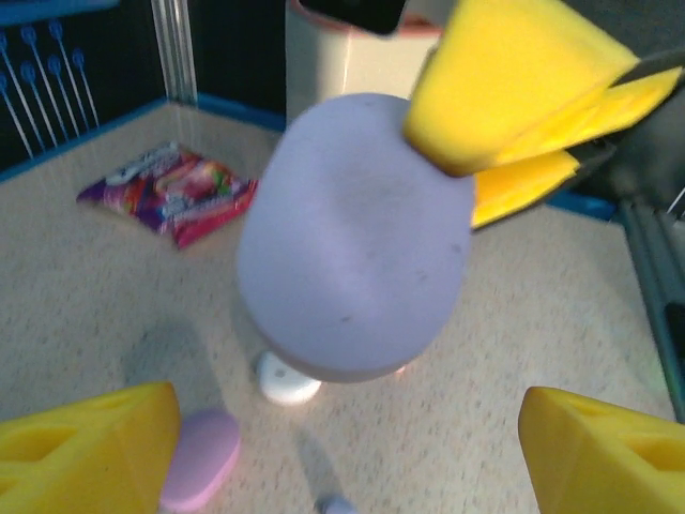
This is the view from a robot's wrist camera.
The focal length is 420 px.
Width-wise, the pale blue oval plastic case @ (353, 251) comes in at 39 millimetres.
The camera sees the white container @ (334, 59) at a depth of 362 millimetres.
